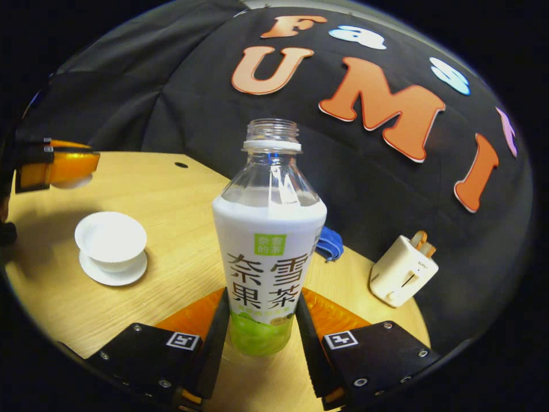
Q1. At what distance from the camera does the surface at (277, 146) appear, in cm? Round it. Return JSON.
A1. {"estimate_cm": 8}

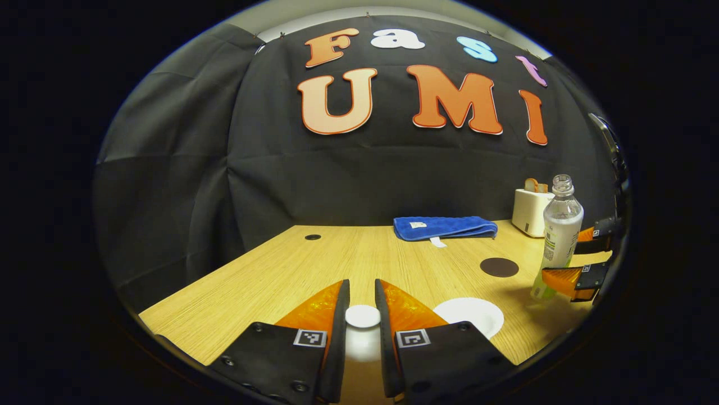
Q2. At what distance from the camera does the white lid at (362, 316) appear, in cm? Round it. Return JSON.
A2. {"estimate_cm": 9}

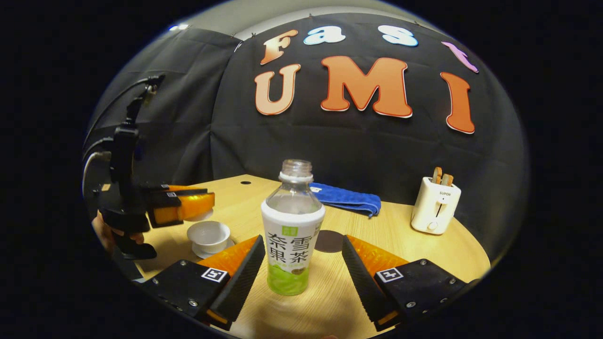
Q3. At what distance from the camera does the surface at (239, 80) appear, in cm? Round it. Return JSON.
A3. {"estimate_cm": 74}

